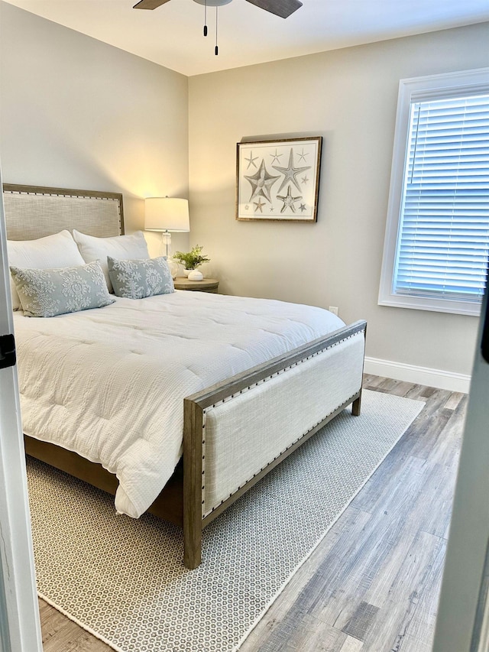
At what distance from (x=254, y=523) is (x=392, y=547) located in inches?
23.0

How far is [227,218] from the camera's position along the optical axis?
466 centimetres

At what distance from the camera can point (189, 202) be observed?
4926 mm

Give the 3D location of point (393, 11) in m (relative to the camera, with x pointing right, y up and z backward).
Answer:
(1.00, 2.11, -3.09)

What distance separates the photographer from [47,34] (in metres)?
3.37

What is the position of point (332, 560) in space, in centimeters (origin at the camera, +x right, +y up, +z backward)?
(35, -93, -182)

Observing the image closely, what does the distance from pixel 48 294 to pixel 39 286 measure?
7cm

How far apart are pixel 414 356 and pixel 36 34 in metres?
3.77

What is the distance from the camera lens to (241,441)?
1876 millimetres

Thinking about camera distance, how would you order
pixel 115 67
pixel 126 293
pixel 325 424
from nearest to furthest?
pixel 325 424, pixel 126 293, pixel 115 67

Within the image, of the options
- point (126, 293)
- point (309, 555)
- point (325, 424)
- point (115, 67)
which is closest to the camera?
point (309, 555)

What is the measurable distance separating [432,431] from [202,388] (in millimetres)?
1882

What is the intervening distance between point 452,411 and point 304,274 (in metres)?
1.74

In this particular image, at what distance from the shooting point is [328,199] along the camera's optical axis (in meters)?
4.04

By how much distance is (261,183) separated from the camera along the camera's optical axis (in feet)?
14.2

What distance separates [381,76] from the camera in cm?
363

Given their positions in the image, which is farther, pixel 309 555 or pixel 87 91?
pixel 87 91

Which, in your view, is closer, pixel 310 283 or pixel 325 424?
pixel 325 424

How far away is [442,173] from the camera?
11.5 feet

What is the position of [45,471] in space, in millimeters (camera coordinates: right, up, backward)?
(-1043, -761, -2410)

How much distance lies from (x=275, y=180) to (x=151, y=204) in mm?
1162

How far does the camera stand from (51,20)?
3369 mm

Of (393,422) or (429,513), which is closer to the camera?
(429,513)
